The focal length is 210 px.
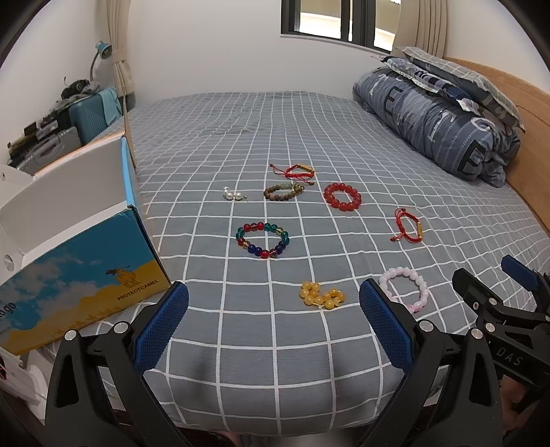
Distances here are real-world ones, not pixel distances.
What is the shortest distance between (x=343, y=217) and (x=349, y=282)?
11.9 centimetres

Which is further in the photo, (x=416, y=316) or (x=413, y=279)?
(x=413, y=279)

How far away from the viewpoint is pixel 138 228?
0.152 metres

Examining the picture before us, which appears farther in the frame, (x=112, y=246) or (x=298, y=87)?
(x=298, y=87)

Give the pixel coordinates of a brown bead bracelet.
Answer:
(283,191)

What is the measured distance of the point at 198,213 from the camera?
0.306 m

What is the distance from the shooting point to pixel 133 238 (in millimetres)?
153

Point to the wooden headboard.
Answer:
[529, 144]

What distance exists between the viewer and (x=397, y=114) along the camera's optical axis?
2.333 ft

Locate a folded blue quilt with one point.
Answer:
[443, 117]

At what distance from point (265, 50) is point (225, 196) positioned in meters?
1.107

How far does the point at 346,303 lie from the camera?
20.4cm

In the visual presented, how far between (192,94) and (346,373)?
4.673 ft

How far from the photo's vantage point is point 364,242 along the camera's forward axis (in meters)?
0.275

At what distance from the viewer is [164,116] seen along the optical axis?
84.7cm

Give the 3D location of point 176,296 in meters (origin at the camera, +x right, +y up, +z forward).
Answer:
(-0.049, -0.035, 0.095)

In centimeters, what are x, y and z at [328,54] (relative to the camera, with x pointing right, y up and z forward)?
(31.8, 100.1, 90.4)

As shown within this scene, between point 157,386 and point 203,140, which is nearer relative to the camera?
point 157,386

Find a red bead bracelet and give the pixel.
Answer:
(342,196)

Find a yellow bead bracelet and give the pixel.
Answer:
[321, 297]

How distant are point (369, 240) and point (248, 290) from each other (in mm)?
180

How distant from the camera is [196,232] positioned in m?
0.276

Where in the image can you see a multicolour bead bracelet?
(262,240)
